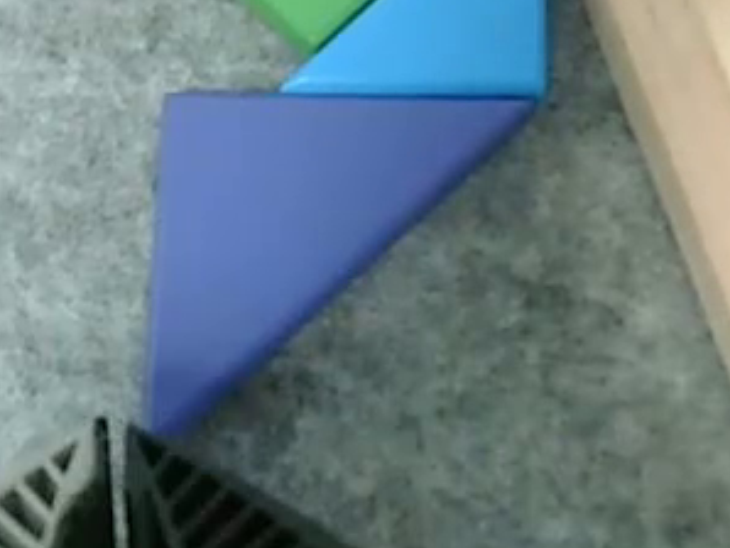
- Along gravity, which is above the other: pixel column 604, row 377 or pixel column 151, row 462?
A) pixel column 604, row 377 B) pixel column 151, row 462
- B)
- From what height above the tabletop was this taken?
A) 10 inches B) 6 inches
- B)
